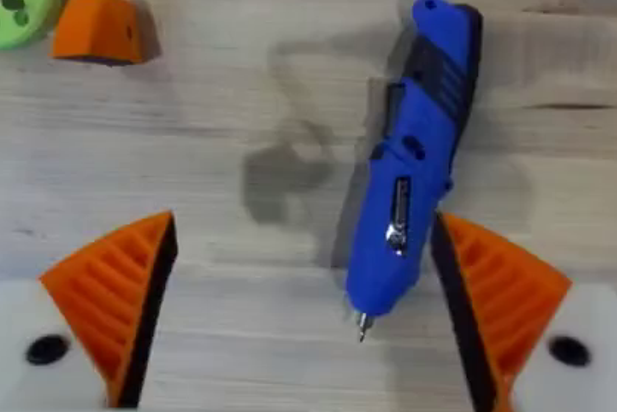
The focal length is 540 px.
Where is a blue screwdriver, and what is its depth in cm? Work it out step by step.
Position in the image: (415, 169)
Edges: (374, 317), (452, 3)
Size in pixels = √((452 - 374)² + (317 - 3)²) = 324 px
Physical size ≈ 20.0 cm
Depth = focal length × physical size / size in pixels = 540 × 20.0 / 324 = 33.3 cm
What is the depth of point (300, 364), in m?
0.406
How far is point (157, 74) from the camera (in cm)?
36.3
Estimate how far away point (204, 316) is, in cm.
40.0
